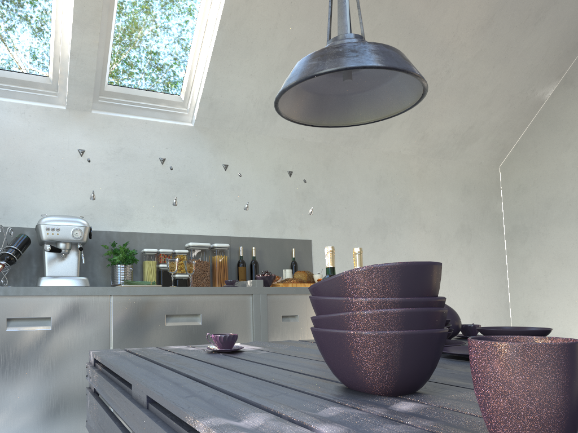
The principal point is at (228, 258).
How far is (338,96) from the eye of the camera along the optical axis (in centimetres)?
160

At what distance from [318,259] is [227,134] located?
131 centimetres

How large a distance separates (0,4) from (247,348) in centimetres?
290

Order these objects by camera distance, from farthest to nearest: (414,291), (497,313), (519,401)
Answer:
(497,313), (414,291), (519,401)

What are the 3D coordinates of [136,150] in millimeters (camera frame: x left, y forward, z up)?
(685, 3757, 821)

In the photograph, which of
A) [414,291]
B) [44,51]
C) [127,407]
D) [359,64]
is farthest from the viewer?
[44,51]

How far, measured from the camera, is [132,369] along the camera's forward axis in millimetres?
1159

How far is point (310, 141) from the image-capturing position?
438cm

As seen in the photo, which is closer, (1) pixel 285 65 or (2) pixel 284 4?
(2) pixel 284 4

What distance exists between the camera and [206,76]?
146 inches

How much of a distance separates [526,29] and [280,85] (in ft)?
7.31

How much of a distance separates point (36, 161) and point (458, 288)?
402 cm

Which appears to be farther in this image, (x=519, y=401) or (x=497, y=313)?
(x=497, y=313)

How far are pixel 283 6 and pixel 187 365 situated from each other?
10.3 feet

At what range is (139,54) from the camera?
3.63m

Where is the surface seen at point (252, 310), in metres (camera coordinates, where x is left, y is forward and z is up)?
(-0.17, 3.40, -0.36)

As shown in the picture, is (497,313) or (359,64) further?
(497,313)

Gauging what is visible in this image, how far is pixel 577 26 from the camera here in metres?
4.35

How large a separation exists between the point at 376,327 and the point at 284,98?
0.96 meters

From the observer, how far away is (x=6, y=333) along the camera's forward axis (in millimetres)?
2802

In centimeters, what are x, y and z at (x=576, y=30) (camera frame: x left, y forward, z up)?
(-310, 437, 202)

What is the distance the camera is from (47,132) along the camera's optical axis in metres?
3.51

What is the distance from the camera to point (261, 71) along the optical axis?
3.80 meters
